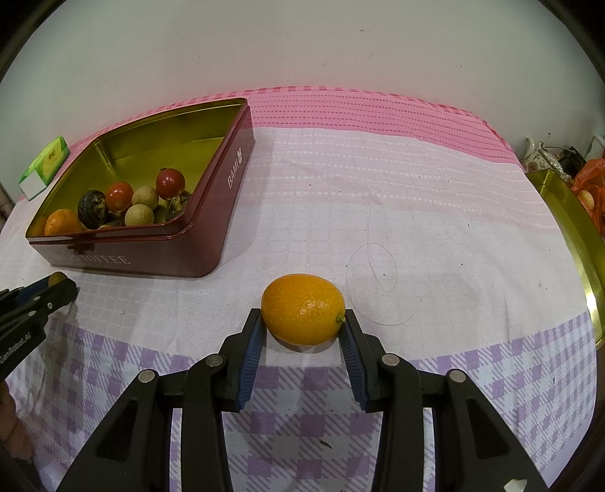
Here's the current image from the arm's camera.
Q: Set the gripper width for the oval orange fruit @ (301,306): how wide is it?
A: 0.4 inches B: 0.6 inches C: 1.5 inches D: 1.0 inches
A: C
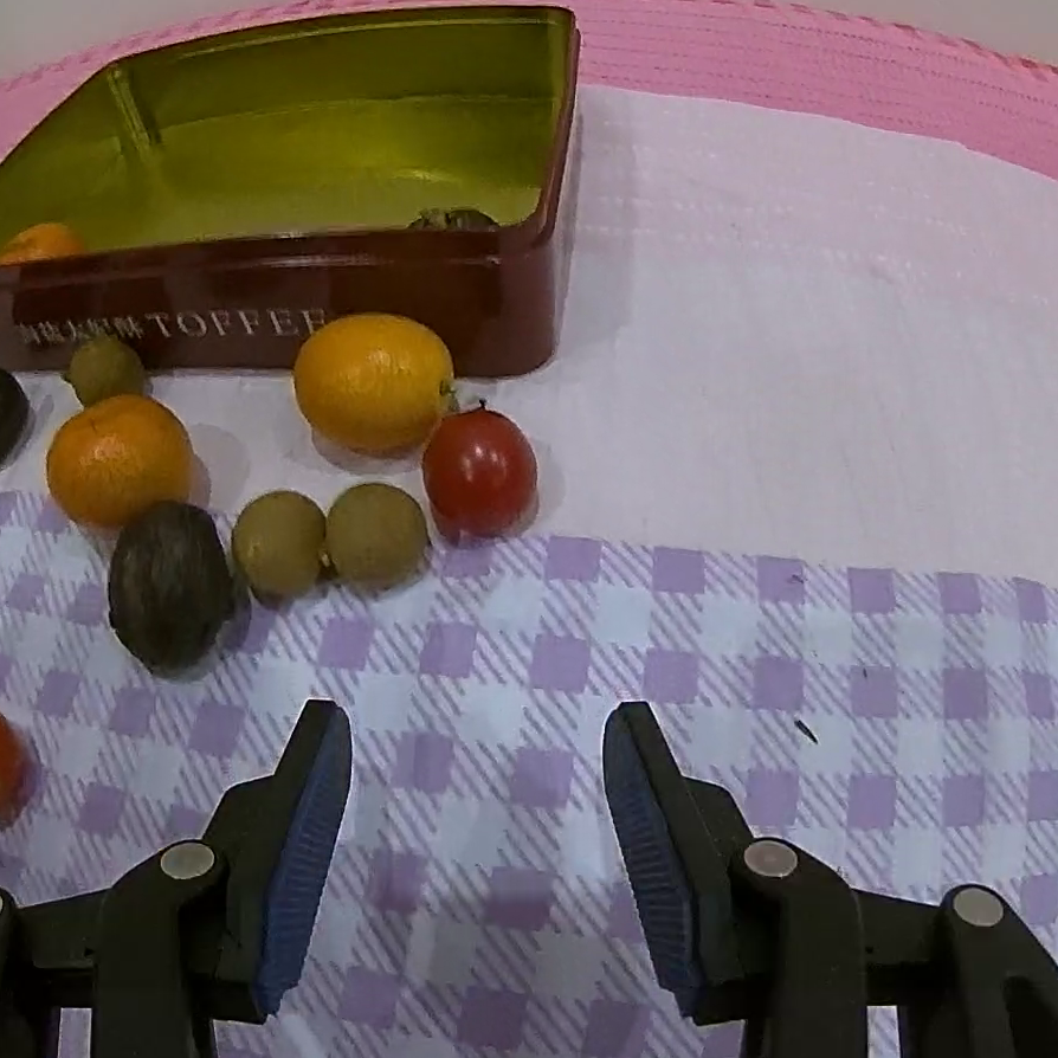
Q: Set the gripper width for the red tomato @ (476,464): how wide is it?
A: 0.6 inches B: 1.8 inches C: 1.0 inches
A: C
